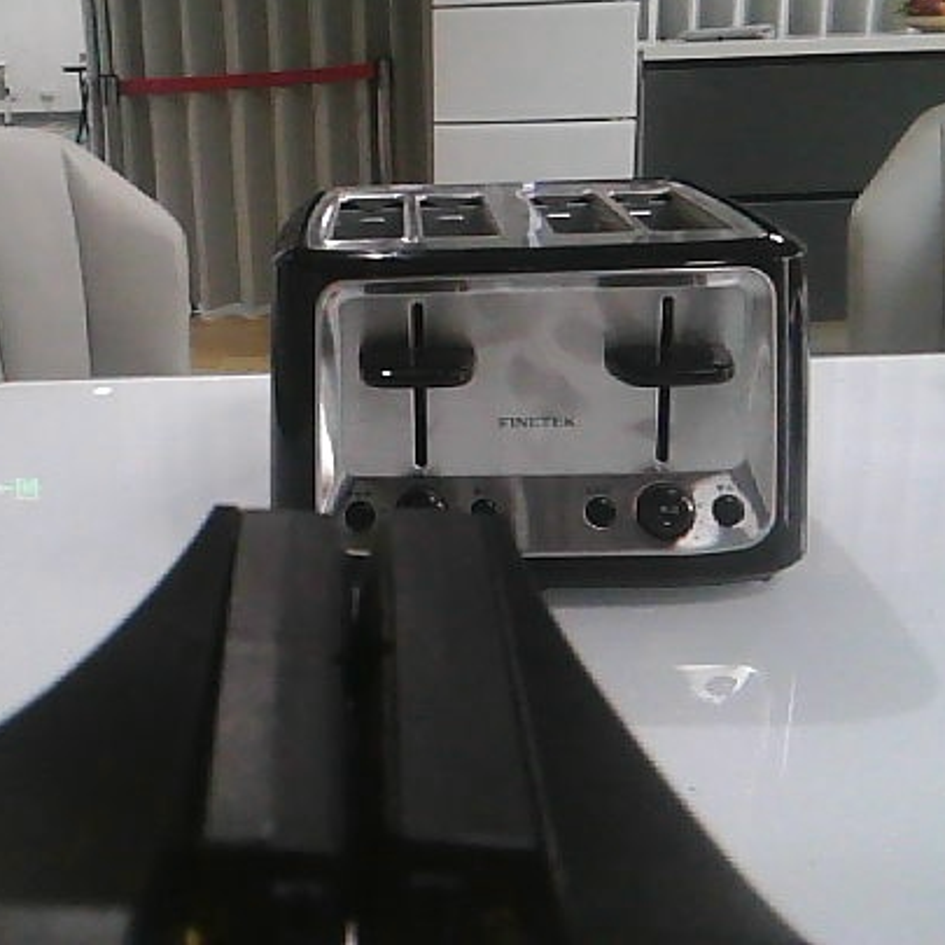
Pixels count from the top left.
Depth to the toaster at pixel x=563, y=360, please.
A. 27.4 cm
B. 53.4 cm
B
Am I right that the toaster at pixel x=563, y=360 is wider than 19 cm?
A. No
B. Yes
B
